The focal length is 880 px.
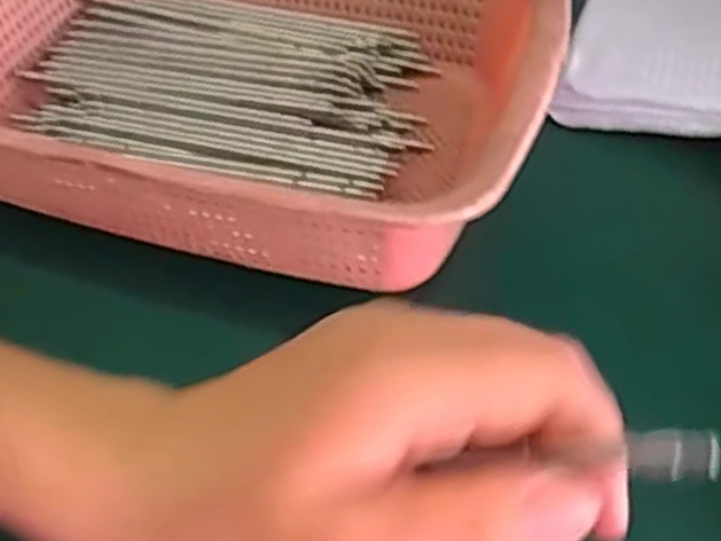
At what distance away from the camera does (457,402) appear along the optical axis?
0.614 feet

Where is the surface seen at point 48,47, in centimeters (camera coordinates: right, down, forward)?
(-17.3, -12.3, 47.0)

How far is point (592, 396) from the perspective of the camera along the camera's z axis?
0.636 ft

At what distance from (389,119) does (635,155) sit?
126 mm

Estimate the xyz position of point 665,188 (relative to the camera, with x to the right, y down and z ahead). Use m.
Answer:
(0.146, -0.041, 0.448)

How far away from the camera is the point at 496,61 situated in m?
0.477

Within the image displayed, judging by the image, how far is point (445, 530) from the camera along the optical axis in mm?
179

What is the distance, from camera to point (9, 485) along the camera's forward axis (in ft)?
0.695

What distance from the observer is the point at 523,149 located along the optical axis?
35.0 centimetres

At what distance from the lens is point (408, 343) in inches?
7.43

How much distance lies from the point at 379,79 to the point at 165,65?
117mm

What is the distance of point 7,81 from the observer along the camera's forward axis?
17.83 inches

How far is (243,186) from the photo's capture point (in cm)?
33.3

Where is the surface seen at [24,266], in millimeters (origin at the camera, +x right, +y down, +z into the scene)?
(-160, -2, 403)

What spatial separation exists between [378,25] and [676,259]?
0.671ft
